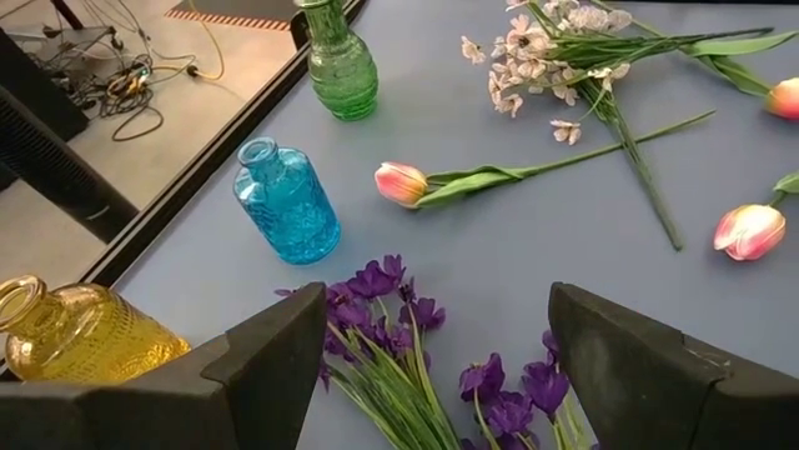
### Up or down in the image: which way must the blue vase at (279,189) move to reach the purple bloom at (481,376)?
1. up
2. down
2.

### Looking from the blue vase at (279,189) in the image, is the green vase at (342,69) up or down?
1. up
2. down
1.

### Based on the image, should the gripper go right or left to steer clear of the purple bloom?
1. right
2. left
2.

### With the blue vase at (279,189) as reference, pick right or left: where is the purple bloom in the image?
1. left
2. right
2.

